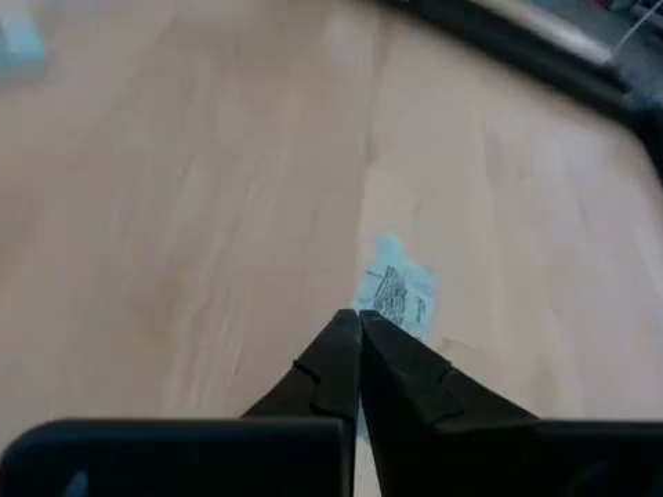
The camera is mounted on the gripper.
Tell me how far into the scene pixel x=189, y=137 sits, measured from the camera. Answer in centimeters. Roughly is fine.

It's roughly 23 centimeters from the lens.

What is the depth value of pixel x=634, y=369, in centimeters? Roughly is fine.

Maybe 27 centimeters.

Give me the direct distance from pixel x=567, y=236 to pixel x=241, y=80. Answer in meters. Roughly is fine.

roughly 0.24 meters

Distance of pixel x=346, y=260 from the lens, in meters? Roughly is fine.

Estimated at 0.23 meters.

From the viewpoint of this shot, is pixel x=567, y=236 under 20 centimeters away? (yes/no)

no

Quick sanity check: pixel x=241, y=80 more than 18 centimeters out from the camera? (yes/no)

yes

